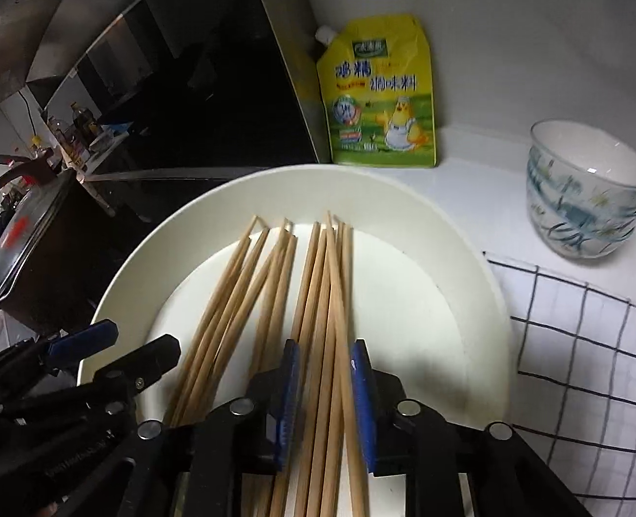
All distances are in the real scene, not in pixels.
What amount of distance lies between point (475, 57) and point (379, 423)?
0.322 metres

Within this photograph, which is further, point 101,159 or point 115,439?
point 101,159

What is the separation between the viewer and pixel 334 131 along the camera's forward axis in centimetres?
33.7

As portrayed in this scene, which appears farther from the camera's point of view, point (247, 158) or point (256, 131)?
point (247, 158)

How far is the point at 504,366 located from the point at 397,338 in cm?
8.4

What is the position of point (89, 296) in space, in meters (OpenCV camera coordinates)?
(-0.244, 0.035, 0.250)

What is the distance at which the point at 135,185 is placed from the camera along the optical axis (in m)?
0.525

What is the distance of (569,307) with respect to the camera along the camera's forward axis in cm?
16.8

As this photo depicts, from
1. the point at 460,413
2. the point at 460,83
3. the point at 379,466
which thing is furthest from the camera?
the point at 460,83

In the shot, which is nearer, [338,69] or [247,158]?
[338,69]

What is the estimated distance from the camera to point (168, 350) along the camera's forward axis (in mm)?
137

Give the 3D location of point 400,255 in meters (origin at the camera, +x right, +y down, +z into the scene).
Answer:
(0.063, -0.003, 0.224)

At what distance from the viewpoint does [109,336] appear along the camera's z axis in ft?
0.534

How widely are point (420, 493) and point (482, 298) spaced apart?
0.121 m

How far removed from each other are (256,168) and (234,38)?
185 millimetres

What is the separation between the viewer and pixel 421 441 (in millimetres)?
60

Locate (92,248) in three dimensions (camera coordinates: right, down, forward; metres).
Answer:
(-0.244, -0.016, 0.258)

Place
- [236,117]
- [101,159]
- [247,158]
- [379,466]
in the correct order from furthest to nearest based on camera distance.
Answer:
[101,159] → [247,158] → [236,117] → [379,466]

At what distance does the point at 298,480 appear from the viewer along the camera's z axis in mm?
143

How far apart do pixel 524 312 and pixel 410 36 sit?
0.276 meters

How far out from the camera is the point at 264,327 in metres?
0.212

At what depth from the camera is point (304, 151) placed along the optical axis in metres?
0.330

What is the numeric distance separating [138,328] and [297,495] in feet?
0.647
